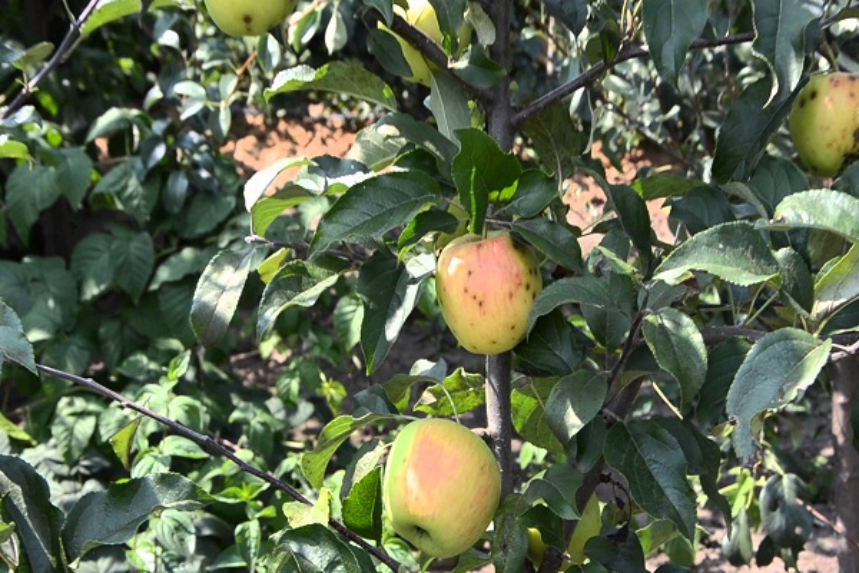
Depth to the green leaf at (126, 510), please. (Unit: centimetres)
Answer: 94.2 cm, roughly.
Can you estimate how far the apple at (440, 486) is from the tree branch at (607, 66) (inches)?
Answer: About 10.9 in.
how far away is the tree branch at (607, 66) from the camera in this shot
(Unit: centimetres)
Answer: The depth is 99.3 cm.
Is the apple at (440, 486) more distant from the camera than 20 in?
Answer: yes
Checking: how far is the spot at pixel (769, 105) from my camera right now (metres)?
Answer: Looks like 0.970 m.
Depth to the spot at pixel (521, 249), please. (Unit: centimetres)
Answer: Maybe 95.7 cm.
